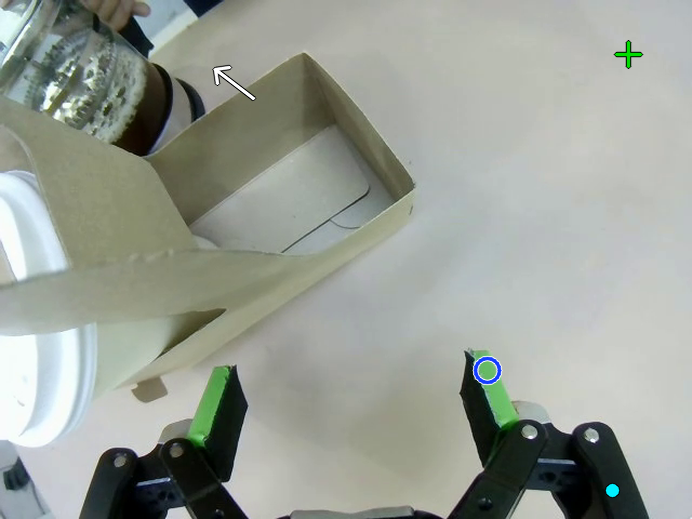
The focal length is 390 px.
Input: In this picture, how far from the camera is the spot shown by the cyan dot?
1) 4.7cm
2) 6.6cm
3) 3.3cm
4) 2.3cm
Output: 2) 6.6cm
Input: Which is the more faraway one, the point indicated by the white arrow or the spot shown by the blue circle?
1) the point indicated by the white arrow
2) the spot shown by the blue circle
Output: 1) the point indicated by the white arrow
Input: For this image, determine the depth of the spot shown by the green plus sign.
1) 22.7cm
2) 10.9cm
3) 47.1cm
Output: 1) 22.7cm
